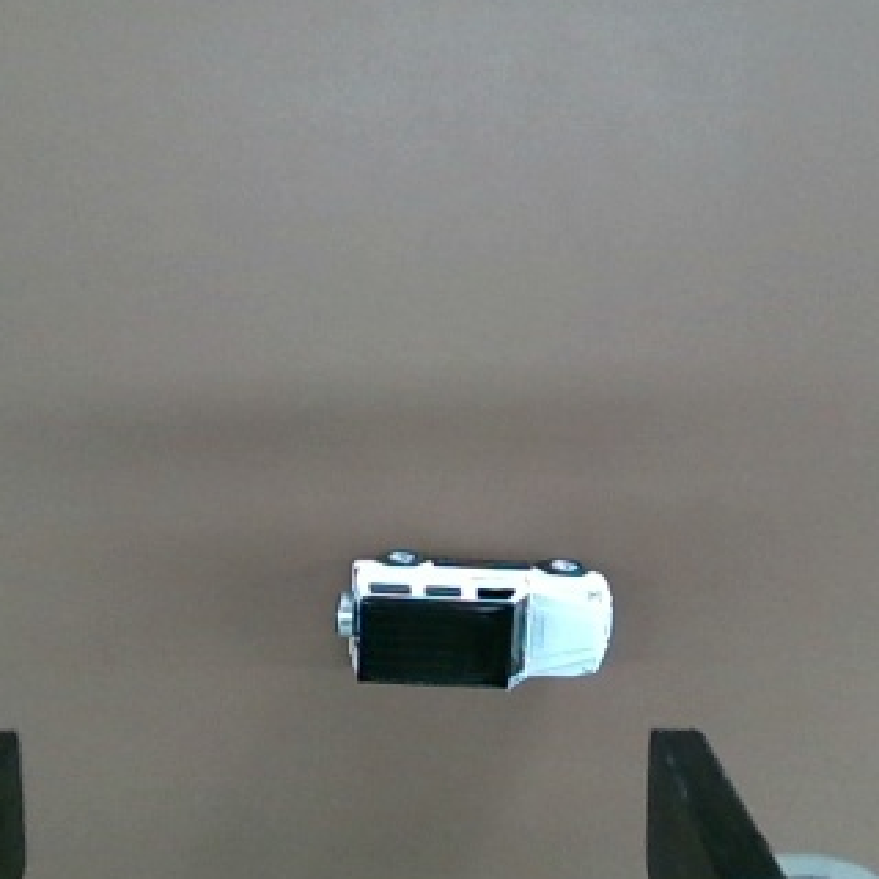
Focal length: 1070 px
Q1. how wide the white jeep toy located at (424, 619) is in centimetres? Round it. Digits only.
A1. 6

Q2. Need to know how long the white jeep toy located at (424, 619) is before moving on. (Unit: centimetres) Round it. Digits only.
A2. 13

